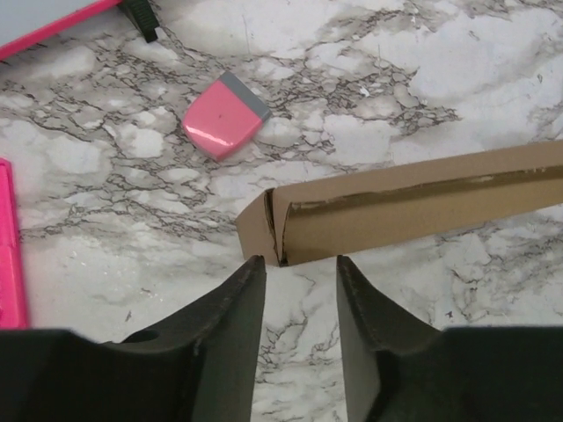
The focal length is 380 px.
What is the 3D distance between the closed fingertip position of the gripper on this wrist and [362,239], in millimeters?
33

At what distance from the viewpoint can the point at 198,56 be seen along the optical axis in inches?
11.26

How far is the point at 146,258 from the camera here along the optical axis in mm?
264

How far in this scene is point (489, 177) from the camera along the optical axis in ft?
0.54

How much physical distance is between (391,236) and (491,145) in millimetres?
220

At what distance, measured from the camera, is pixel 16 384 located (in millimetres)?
33

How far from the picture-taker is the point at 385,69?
0.31 m

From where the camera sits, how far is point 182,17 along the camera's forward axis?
288 mm

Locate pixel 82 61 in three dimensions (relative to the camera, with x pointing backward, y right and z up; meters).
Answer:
(-0.272, -0.134, 0.102)

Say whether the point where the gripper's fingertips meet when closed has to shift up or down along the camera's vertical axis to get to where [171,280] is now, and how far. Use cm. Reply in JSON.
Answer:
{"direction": "down", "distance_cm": 2.6}

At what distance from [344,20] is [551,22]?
22.0 cm

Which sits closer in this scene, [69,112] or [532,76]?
[69,112]

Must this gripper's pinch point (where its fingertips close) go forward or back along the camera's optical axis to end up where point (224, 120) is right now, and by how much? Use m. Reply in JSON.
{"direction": "forward", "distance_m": 0.113}

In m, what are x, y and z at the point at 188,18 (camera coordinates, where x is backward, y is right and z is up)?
(-0.288, -0.067, 0.141)

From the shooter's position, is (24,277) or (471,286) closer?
(24,277)

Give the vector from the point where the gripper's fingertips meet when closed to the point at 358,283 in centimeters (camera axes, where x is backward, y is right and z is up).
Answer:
(3.8, 1.5, -0.1)

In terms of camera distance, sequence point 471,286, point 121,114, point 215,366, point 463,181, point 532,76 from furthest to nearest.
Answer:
point 532,76 → point 471,286 → point 121,114 → point 463,181 → point 215,366

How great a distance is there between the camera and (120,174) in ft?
0.88

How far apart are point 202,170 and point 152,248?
0.208 ft

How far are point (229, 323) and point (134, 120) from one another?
221 mm

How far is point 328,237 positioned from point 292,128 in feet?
0.49

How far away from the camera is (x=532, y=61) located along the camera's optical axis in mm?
342

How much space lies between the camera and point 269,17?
0.30 meters

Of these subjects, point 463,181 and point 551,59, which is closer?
point 463,181

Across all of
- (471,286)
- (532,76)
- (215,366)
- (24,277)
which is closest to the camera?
(215,366)

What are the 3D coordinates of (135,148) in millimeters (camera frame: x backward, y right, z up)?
(-271, -99, 43)

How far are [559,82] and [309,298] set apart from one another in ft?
1.05
